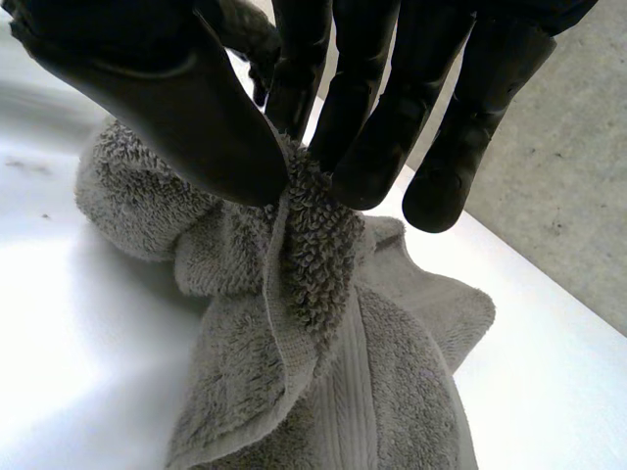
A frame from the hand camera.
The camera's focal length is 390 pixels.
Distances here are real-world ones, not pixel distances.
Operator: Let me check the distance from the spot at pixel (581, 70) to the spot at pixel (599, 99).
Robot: 5.5cm
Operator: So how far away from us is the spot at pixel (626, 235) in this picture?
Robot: 59.2cm
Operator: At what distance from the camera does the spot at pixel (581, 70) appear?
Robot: 60.4cm
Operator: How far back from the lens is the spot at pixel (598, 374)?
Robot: 50.1cm
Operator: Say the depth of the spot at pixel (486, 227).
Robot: 71.4cm
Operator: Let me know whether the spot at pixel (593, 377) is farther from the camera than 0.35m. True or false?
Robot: True
